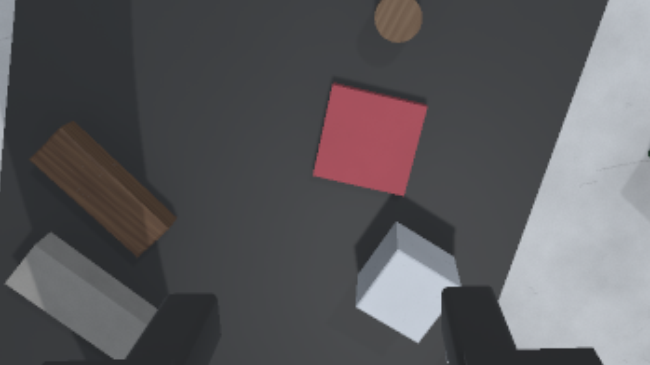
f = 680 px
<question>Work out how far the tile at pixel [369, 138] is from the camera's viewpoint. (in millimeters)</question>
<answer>around 397 mm</answer>
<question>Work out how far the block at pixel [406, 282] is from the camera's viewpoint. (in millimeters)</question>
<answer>around 384 mm</answer>
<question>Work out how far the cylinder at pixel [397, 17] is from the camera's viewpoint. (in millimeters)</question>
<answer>around 360 mm</answer>
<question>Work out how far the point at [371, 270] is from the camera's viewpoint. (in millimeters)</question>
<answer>around 405 mm</answer>
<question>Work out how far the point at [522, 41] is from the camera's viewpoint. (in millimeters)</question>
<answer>around 379 mm</answer>
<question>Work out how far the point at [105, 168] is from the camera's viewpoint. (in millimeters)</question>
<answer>around 405 mm</answer>
